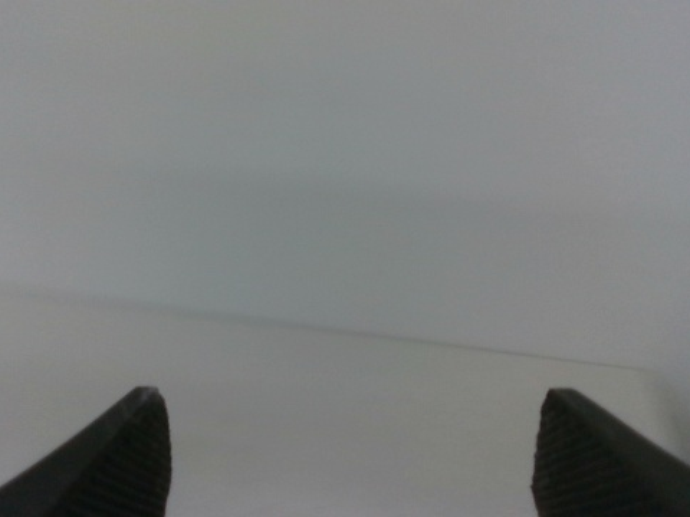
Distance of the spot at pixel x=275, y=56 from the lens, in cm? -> 54.4 centimeters.
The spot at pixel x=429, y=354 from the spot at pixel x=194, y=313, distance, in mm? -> 250 millimeters.
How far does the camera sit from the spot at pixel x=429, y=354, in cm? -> 66.6 centimeters.
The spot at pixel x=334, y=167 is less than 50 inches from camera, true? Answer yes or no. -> Yes.
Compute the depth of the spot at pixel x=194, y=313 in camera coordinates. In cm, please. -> 69.0 centimeters.
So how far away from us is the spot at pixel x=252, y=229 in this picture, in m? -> 0.634 meters.
